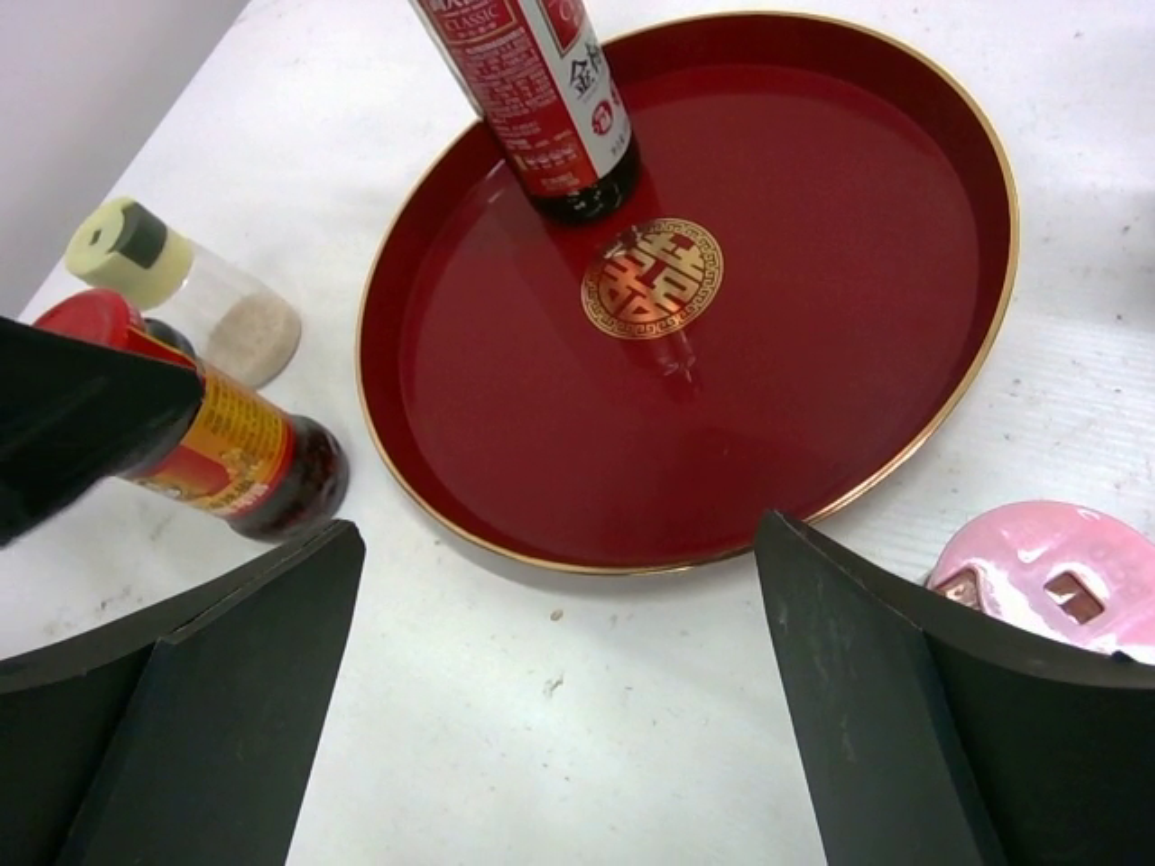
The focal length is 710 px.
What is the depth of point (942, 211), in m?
0.299
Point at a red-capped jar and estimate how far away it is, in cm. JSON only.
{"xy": [262, 468], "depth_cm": 30.9}
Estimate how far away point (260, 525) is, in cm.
32.8
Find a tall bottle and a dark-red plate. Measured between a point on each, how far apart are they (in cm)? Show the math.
Tall bottle: at (527, 62), depth ~ 28.3 cm
Dark-red plate: at (791, 307), depth ~ 30.6 cm
Offset in the image plane ~ 14.7 cm
Depth offset = 30.6 - 28.3 = 2.3 cm
Total distance = sqrt(offset in the image plane**2 + depth offset**2) = sqrt(14.7**2 + 2.3**2) = 14.9 cm
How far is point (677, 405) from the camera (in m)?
0.306
